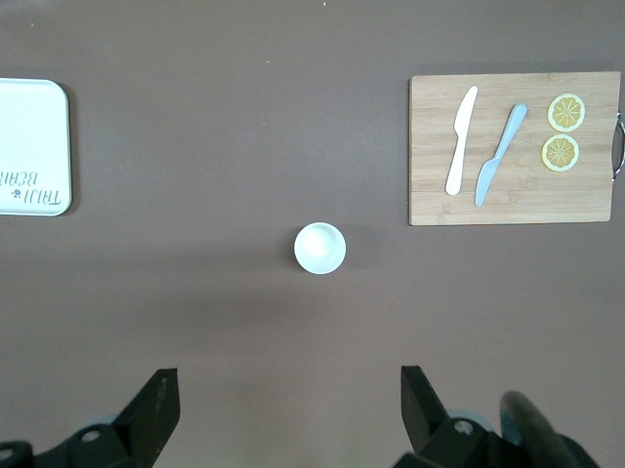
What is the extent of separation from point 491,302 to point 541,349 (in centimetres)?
12.5

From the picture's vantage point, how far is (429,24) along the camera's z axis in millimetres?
595

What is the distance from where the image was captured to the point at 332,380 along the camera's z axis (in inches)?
26.16

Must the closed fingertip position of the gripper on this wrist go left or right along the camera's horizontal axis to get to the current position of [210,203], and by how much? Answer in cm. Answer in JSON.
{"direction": "left", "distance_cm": 16.3}

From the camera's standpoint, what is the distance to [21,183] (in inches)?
24.43

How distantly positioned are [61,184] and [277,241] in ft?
1.217

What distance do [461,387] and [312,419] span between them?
0.884 ft

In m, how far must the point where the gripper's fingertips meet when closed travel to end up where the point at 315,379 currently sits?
0.537

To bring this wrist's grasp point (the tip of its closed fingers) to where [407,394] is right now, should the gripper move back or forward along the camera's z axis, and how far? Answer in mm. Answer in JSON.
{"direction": "back", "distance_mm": 23}

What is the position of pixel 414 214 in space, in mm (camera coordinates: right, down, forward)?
(163, -34, 619)

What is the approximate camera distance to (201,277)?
64.5cm

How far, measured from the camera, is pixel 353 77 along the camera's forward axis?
605 millimetres

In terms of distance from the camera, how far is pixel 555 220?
2.046 feet

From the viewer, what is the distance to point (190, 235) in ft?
2.090

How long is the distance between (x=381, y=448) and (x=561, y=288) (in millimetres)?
423

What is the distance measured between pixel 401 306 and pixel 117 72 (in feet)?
1.999

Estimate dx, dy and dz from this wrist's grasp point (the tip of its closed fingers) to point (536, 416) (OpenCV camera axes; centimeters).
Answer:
(7.9, -0.4, -4.9)

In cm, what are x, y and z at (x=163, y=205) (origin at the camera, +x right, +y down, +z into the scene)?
(-25.3, -5.1, 63.2)

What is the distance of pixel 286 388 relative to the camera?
0.667 m

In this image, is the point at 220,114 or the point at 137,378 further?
the point at 137,378

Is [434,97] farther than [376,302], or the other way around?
[376,302]

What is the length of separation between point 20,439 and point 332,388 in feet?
1.883

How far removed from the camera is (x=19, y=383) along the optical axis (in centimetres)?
67.0

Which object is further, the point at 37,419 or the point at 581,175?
the point at 37,419

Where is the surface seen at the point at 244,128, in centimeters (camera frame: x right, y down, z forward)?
(-11.4, -17.6, 61.6)
